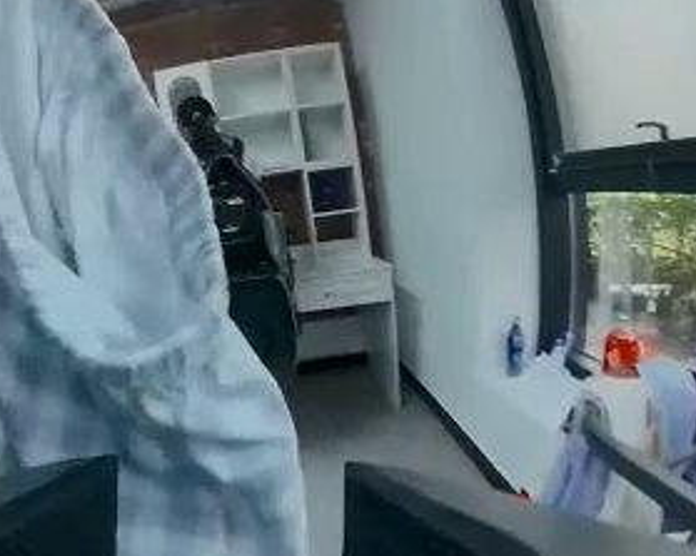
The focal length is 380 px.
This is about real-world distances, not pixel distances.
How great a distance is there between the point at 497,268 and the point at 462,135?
0.471 m

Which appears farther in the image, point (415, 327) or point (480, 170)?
point (415, 327)

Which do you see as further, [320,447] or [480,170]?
[320,447]

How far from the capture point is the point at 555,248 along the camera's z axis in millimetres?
1382

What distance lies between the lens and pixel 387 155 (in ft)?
6.832

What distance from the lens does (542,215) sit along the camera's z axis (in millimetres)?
1360

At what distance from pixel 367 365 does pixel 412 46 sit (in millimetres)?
1827

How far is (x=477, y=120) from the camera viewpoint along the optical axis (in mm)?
1278

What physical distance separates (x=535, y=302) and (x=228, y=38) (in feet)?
7.117

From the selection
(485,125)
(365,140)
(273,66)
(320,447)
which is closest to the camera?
(485,125)

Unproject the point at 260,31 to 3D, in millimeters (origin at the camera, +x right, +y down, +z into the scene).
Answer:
(-456, -1538, 2063)

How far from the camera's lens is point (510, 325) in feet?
4.622

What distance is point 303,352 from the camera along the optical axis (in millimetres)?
2398

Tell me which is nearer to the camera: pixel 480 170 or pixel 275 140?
pixel 480 170

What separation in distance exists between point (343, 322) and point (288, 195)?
2.893ft

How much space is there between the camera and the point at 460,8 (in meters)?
1.200

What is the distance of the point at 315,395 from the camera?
83.65 inches

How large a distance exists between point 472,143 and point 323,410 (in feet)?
4.747

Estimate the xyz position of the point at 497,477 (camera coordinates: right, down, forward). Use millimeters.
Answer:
(574, 706, 1312)

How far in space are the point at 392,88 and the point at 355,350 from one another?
61.08 inches

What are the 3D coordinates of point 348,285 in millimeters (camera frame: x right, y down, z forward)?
(2, 34, 1761)

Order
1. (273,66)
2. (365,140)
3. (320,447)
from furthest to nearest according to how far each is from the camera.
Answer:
(365,140), (273,66), (320,447)

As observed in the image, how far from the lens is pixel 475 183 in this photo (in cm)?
131.3
